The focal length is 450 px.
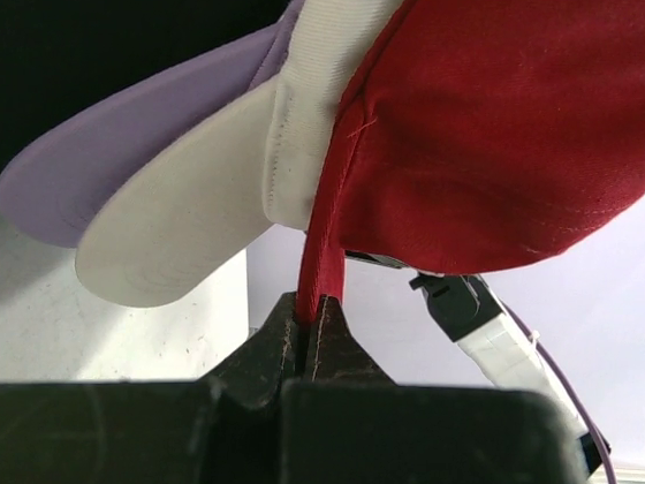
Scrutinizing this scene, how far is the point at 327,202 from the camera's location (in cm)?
11.7

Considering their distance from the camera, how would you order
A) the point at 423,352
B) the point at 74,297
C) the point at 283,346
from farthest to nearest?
the point at 423,352
the point at 74,297
the point at 283,346

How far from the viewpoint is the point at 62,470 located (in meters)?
0.030

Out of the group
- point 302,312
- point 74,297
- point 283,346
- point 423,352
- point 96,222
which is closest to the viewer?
point 283,346

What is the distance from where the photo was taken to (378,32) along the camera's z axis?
104mm

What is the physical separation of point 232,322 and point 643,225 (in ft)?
2.127

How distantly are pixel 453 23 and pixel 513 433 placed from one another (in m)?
0.098

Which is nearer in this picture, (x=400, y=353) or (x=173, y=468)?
(x=173, y=468)

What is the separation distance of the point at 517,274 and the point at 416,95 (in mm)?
703

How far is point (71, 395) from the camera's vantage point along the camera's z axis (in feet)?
0.111

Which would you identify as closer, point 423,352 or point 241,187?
point 241,187

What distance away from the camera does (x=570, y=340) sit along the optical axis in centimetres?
78.3

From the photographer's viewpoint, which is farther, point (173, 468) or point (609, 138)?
point (609, 138)

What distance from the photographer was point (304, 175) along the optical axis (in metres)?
0.135

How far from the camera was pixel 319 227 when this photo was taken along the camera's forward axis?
0.118 m

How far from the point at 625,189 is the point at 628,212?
0.697 metres

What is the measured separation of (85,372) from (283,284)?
0.520 metres

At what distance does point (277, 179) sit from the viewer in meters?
0.138

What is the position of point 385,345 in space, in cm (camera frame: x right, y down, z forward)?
(11.3, 18.6, 81.0)

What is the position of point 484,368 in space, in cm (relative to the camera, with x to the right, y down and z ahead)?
(16.2, 12.7, 44.6)

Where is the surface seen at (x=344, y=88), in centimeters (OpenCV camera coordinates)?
(0.6, -3.8, 11.3)

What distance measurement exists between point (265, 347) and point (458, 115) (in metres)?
0.077

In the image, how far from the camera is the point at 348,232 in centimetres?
15.6
